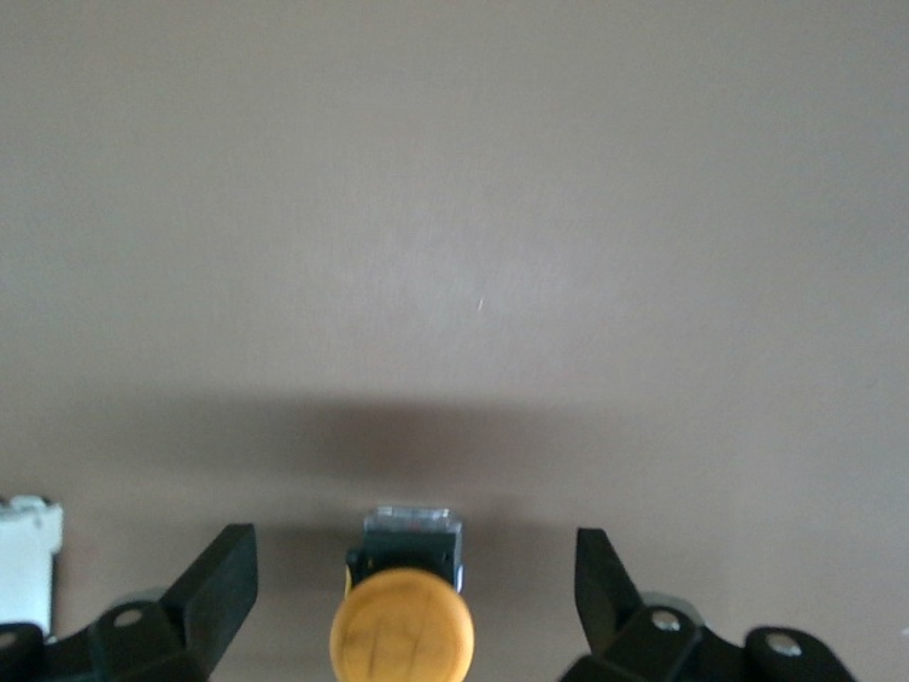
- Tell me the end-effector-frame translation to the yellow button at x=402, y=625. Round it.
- 0 cm left; 1 cm down; 2 cm back
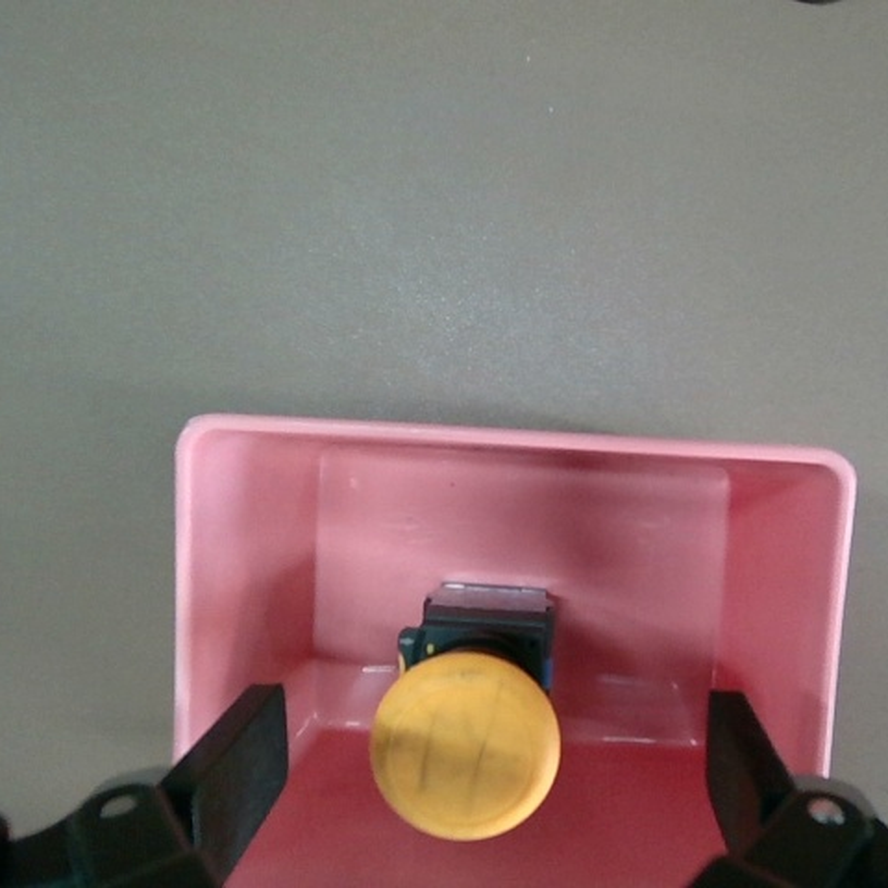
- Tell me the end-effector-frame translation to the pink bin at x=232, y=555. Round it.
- 6 cm left; 3 cm up; 1 cm forward
